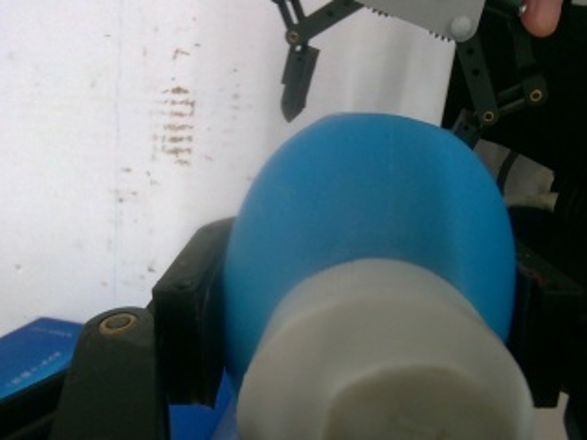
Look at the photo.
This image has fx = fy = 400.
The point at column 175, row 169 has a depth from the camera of 40.4 centimeters.
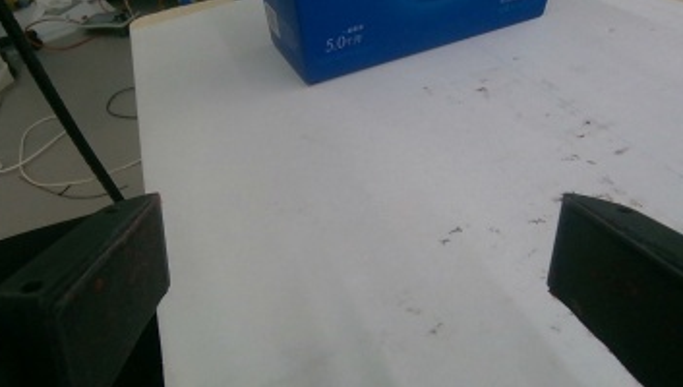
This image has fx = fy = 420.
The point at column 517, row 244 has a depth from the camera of 23.6 centimeters.
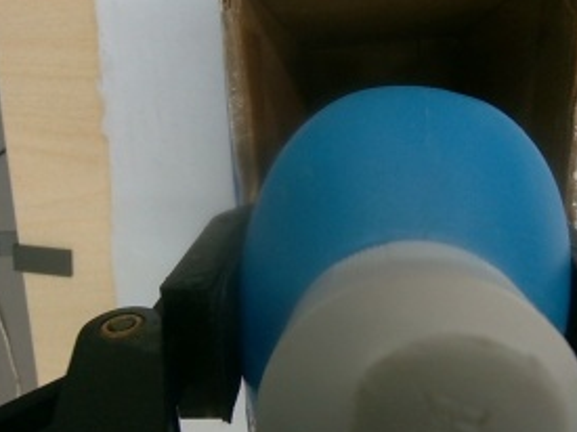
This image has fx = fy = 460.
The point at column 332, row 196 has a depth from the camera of 7.4 centimeters.
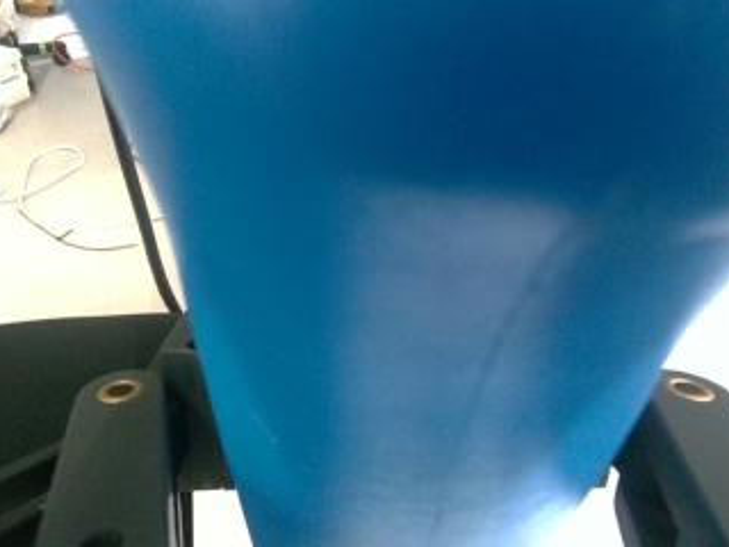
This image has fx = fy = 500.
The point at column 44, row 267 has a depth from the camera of 111.2 centimeters.
